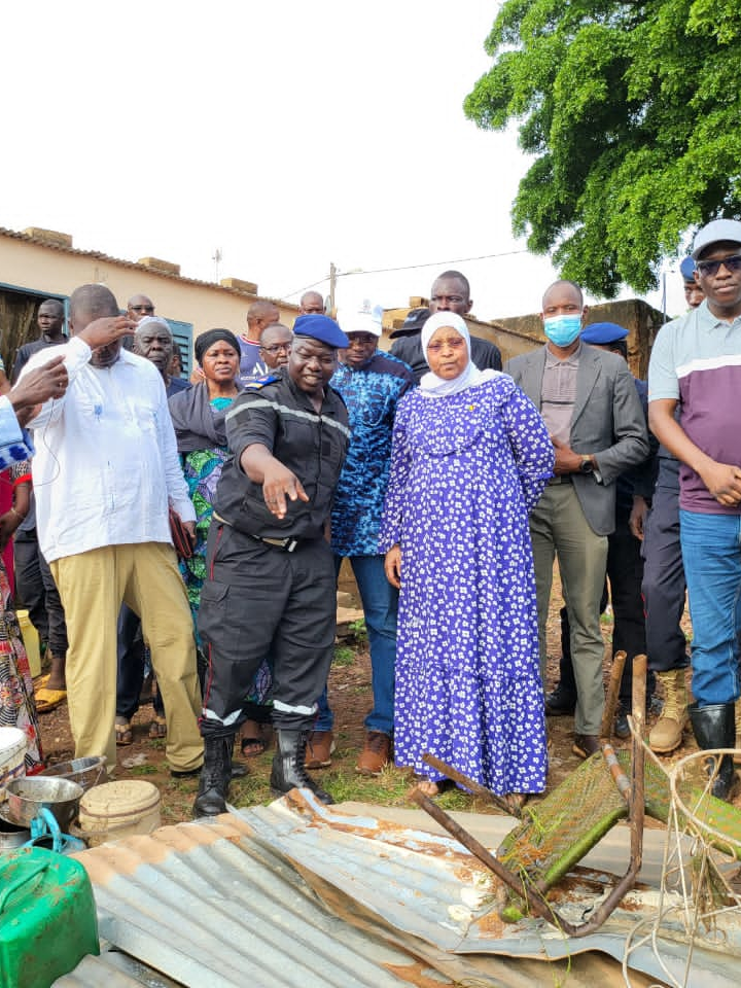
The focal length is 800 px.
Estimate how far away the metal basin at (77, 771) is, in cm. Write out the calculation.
Opposite edges: (39, 774), (107, 765)
True size ≈ 29.5 cm
Apparent size = √((107 - 39)² + (774 - 765)²) = 69 px
Depth = focal length × true size / apparent size = 800 × 29.5 / 69 = 342.0 cm
